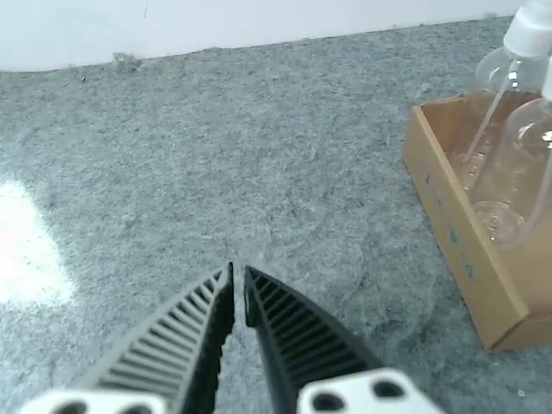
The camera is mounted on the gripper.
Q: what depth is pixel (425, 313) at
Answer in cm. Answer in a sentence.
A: In camera coordinates, pixel (425, 313) has a depth of 24.6 cm.
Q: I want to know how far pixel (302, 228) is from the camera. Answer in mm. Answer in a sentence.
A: Looking through the camera, pixel (302, 228) is about 304 mm away.
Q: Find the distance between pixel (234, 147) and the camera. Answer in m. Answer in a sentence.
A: Pixel (234, 147) has a depth from the camera of 0.366 m.
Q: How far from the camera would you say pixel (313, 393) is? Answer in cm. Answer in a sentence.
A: The camera sees pixel (313, 393) at a depth of 7.1 cm.
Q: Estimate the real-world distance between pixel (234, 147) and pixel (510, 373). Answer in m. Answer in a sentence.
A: The estimated distance from pixel (510, 373) to pixel (234, 147) is 0.272 m.
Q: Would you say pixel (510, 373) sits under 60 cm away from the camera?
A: Yep
